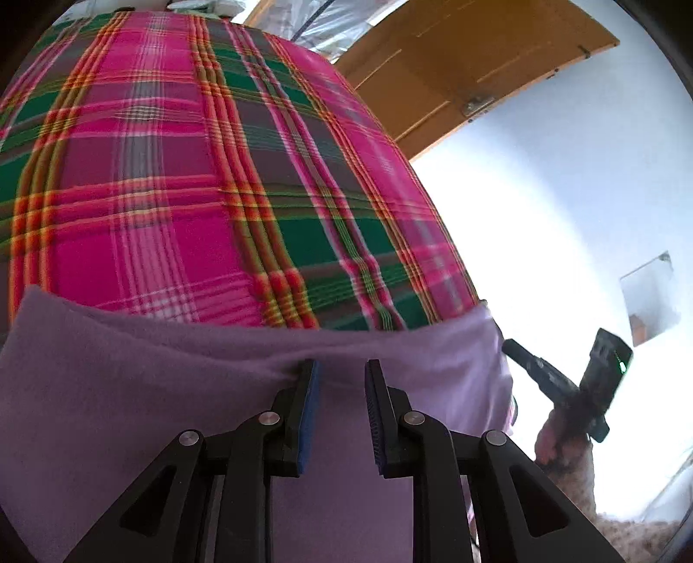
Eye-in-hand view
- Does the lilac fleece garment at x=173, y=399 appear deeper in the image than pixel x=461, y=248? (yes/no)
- no
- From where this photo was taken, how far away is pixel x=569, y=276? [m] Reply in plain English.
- The camera sees pixel x=569, y=276 at a depth of 1.031 m.
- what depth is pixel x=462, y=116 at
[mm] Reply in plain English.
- The distance from the camera to pixel x=462, y=116 is 930 mm.
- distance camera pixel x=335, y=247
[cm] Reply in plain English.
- Measured from the camera, pixel x=335, y=247 is 18.2 cm away.
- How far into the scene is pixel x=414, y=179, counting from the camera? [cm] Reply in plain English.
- From the lens, pixel x=414, y=179 is about 35.4 cm away.
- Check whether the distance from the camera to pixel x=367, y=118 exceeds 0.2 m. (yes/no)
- yes
